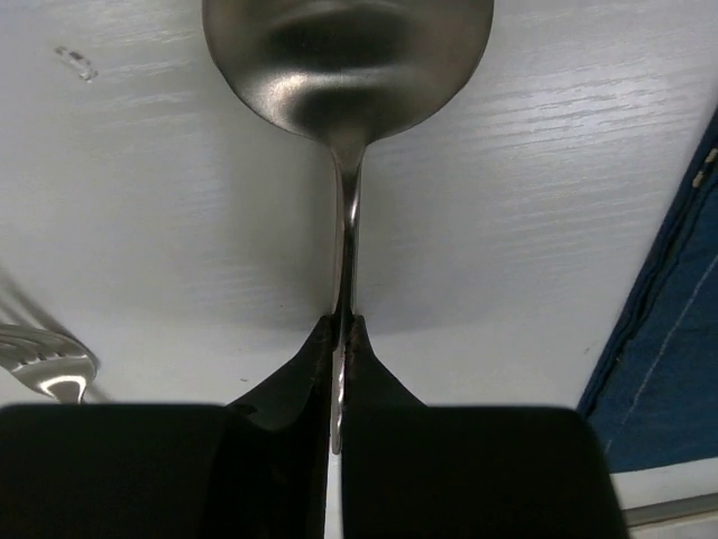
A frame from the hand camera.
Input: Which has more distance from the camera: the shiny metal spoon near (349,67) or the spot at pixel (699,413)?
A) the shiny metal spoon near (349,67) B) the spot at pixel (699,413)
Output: B
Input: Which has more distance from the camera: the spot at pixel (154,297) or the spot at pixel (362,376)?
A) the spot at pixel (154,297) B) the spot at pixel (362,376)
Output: A
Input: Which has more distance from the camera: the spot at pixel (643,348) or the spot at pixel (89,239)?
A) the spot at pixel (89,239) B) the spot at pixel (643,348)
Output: B
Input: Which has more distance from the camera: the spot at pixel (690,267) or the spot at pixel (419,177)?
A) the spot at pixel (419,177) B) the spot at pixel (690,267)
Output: B
